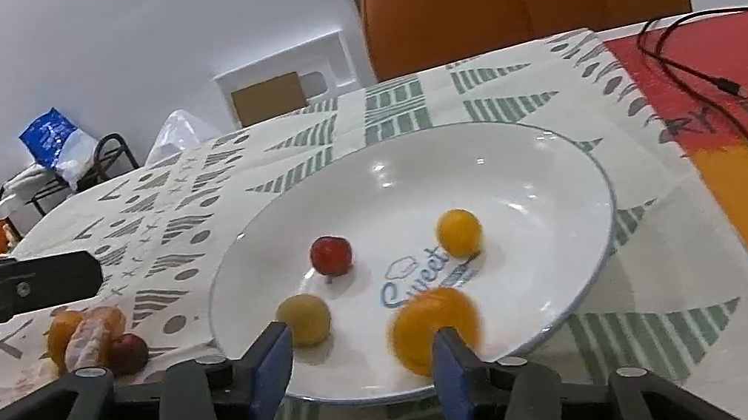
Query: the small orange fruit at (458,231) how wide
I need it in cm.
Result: 2.4 centimeters.
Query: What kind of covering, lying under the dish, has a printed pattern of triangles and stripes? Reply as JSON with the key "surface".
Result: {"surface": "tablecloth"}
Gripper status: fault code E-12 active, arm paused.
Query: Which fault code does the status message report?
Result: Fault code E-12
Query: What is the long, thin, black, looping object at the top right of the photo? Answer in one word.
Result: Cable
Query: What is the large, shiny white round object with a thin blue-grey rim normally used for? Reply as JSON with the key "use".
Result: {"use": "serving or holding food"}
